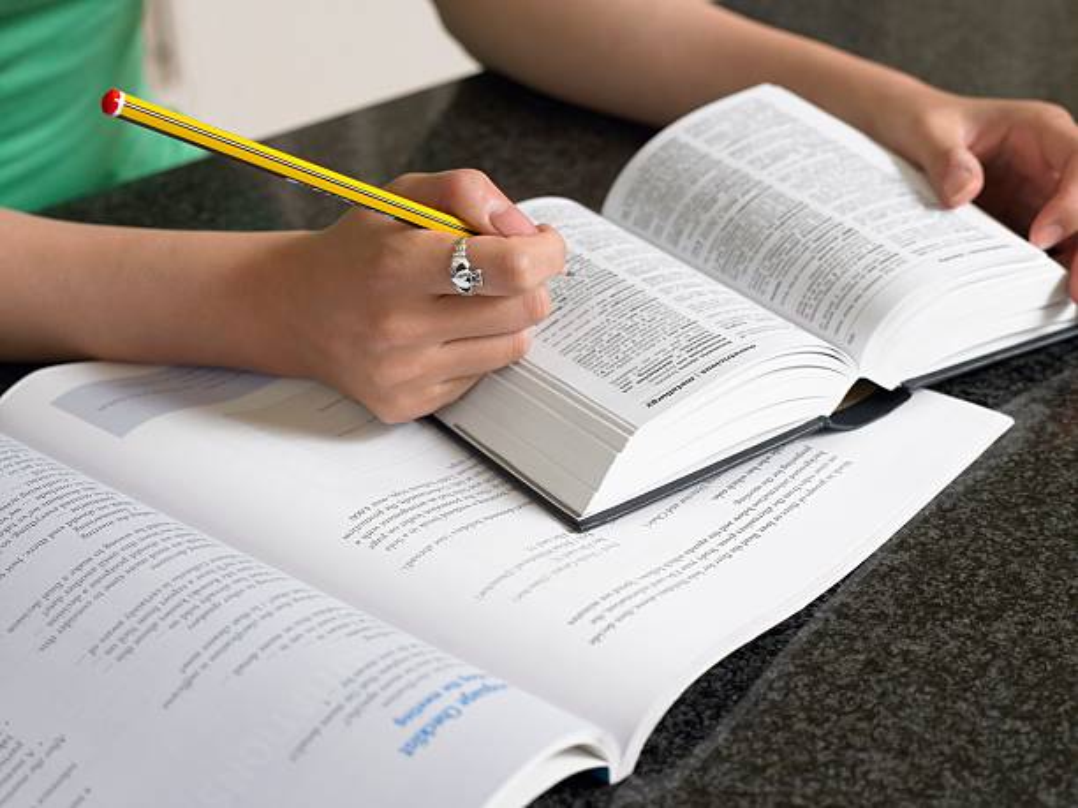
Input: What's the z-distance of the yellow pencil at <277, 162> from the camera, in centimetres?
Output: ~83.4 cm
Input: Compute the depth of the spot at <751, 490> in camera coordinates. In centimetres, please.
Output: ~86.2 cm
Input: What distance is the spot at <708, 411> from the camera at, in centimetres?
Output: ~85.4 cm
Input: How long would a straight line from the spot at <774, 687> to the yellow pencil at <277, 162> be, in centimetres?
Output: ~26.1 cm
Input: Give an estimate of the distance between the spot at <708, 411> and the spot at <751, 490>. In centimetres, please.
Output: ~3.5 cm
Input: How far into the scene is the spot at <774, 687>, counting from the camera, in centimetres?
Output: ~78.0 cm
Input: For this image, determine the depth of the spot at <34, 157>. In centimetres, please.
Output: ~124.9 cm
